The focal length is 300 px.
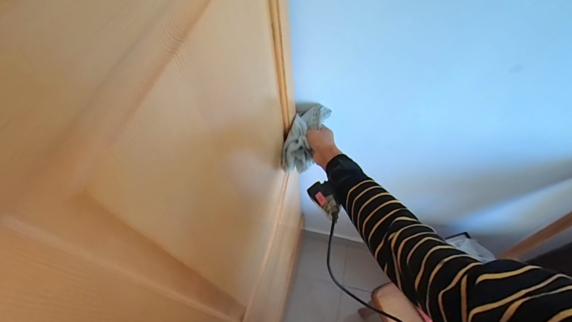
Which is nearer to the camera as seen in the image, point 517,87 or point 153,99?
point 153,99

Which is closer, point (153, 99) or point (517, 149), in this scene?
point (153, 99)

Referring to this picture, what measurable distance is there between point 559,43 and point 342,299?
3.855 ft

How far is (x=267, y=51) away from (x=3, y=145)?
363mm

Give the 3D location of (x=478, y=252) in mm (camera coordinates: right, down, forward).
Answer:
(599, 286, 922)

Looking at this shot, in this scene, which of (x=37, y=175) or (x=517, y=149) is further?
(x=517, y=149)

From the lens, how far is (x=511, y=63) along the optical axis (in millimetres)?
493

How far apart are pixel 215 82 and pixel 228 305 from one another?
0.350 m

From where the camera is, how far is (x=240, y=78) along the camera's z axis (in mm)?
344

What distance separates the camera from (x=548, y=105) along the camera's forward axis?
0.544 m

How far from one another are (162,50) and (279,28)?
0.922ft

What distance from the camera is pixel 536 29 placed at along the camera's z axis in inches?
15.20

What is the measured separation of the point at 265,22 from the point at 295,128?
266 millimetres

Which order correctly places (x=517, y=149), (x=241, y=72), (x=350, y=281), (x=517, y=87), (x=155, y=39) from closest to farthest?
(x=155, y=39) → (x=241, y=72) → (x=517, y=87) → (x=517, y=149) → (x=350, y=281)

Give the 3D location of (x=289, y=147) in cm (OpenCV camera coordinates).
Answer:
(0.7, -2.8, 62.8)

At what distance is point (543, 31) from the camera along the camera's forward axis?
0.375 meters

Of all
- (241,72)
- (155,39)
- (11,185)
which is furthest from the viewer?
(241,72)

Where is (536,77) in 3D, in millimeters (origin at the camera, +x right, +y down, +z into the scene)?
(416, -140, 488)

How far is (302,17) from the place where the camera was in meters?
0.808

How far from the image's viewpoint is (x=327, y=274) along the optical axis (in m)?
1.314

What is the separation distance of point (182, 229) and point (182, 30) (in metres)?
0.167

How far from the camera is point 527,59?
458 mm

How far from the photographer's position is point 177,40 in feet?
0.720
